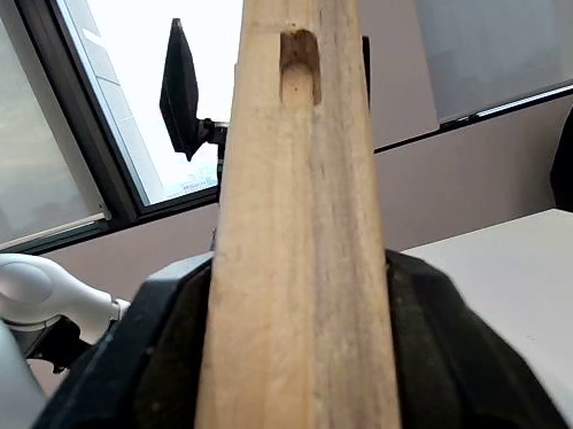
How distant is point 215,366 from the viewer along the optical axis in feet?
0.216

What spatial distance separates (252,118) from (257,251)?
3.7 cm

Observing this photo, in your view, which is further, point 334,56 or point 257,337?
point 334,56

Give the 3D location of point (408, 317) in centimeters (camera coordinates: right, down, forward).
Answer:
(2.3, 1.9, 6.3)

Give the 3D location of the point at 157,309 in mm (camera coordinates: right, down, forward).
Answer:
(-24, 17, 65)

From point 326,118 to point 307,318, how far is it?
0.050 meters

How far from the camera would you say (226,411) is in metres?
0.062

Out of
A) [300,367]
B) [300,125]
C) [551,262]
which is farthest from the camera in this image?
[551,262]

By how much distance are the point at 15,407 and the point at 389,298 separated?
269 millimetres

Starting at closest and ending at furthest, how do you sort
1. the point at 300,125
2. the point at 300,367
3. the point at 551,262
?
the point at 300,367 < the point at 300,125 < the point at 551,262

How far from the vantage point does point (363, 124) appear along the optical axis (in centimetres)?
8.9

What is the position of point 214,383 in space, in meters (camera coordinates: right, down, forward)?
(-0.014, 0.032, 0.065)

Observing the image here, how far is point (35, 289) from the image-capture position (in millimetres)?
306

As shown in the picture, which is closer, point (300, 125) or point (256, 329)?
point (256, 329)

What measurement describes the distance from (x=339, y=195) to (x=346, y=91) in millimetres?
30

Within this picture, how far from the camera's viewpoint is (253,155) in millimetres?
87

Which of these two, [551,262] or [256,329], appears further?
[551,262]

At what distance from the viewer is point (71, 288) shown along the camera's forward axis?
33.5cm

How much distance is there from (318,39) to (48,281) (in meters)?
0.327

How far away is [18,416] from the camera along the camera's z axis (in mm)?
222

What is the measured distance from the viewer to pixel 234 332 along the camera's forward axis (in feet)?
0.224

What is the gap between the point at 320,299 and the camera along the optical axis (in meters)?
0.070
